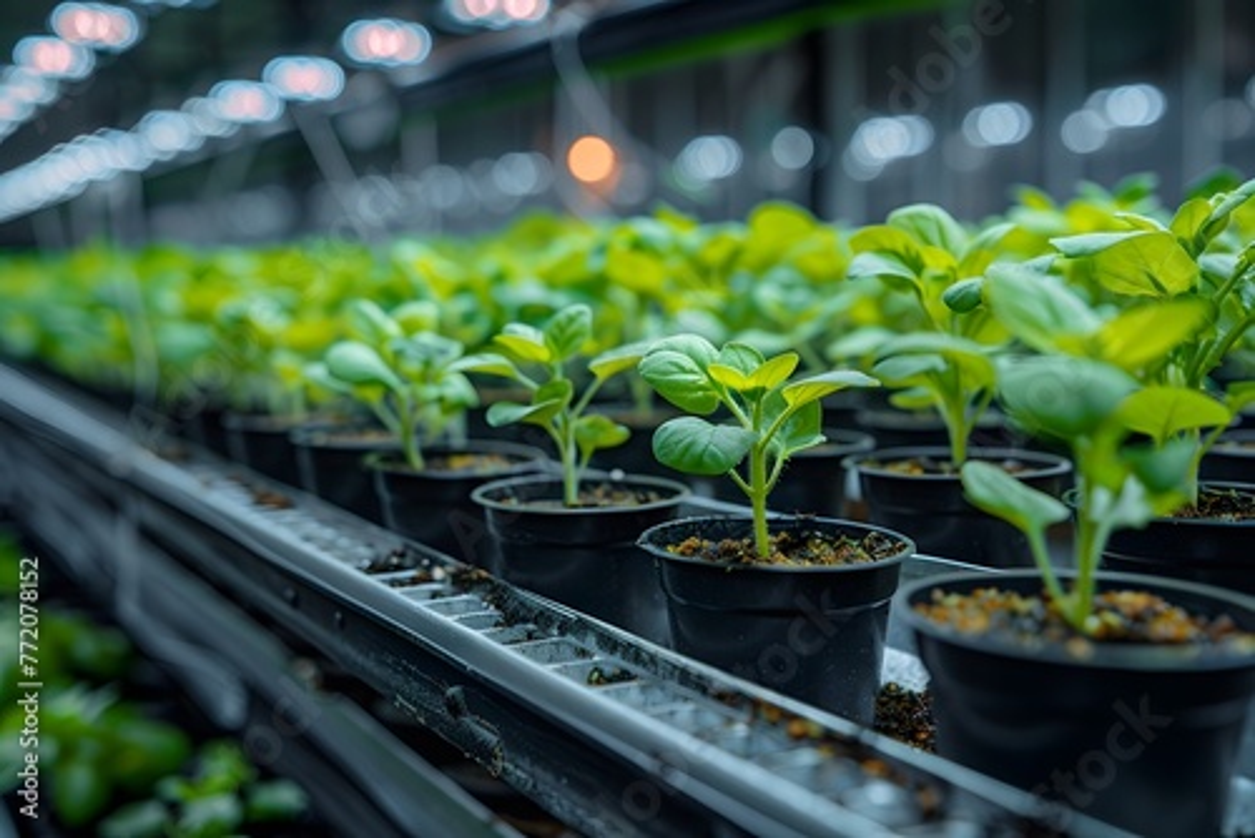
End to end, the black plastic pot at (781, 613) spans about 3.6 in.
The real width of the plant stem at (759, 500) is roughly 0.2 in.
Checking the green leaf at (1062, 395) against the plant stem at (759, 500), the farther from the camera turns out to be the plant stem.
